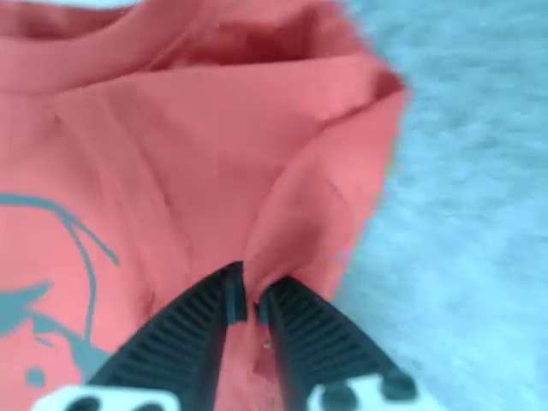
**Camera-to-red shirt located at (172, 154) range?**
5.3 in

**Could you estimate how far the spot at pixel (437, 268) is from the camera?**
6.0 in

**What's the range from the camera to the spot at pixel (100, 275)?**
5.9 in

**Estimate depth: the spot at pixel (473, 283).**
6.0 in

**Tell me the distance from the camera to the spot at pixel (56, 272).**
5.9 in

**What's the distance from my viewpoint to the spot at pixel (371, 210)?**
5.6 in

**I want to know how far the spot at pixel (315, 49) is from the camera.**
4.8 in

